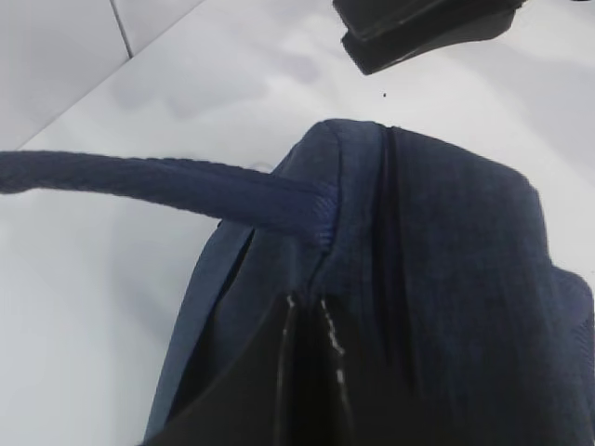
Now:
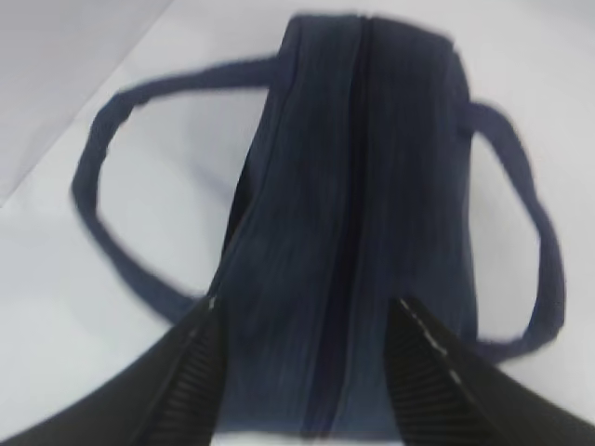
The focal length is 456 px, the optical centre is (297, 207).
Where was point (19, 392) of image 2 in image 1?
out of view
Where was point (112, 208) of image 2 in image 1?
out of view
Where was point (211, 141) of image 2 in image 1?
[126, 252]
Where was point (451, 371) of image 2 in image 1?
on the gripper
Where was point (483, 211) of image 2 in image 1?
hidden
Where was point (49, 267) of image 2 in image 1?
out of view
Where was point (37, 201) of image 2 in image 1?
out of view
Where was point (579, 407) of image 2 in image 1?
out of view
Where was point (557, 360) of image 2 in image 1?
out of view
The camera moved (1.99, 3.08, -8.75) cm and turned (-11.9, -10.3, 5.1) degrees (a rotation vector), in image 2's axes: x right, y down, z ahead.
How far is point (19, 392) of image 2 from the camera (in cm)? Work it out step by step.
Same point in image 1: out of view, so can't triangulate
Depth by eye: about 35.8 cm
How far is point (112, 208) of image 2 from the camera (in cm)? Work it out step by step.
Same point in image 1: out of view, so can't triangulate
Depth by eye: about 39.2 cm
